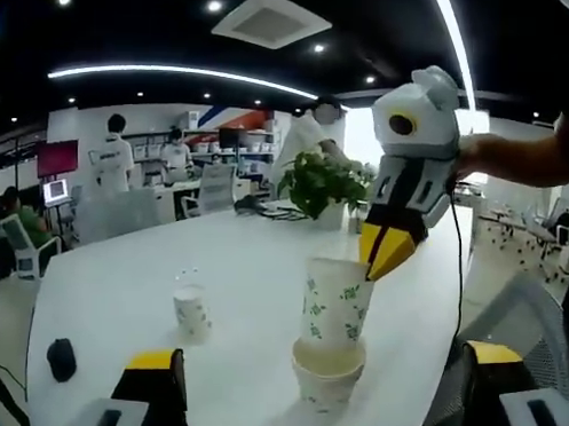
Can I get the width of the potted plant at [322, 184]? My estimate is 30.4 cm.
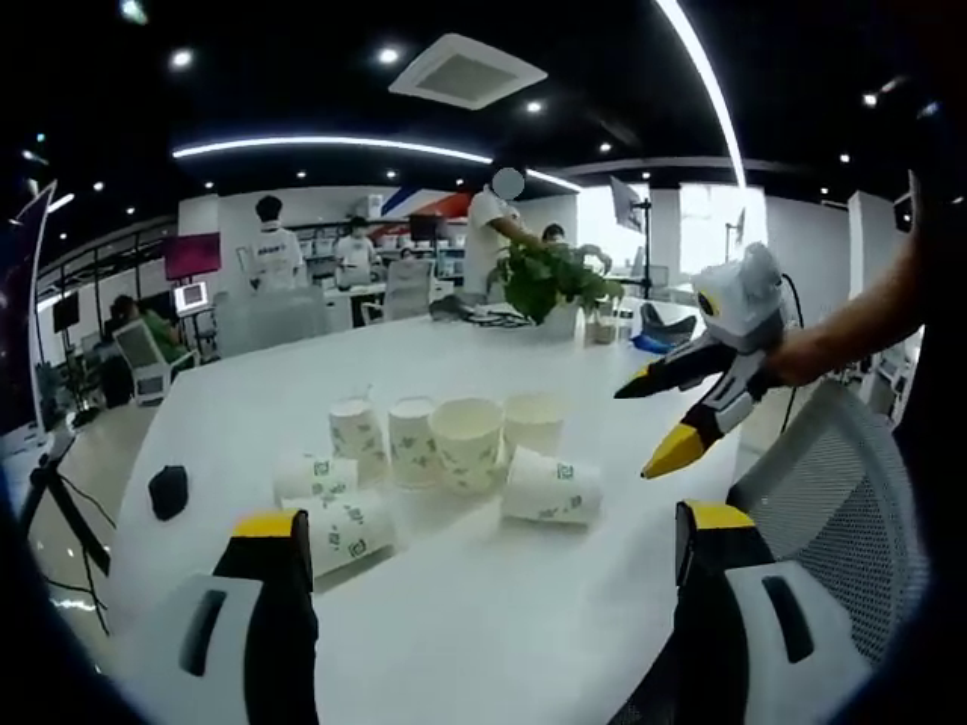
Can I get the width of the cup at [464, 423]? My estimate is 6.0 cm.
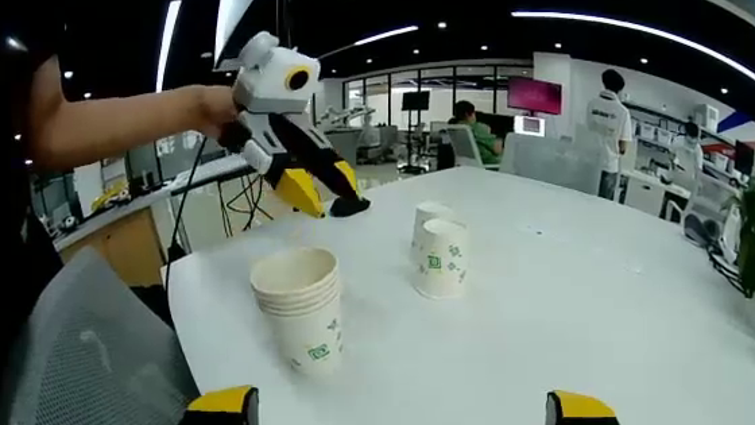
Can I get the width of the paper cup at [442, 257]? My estimate is 6.4 cm.
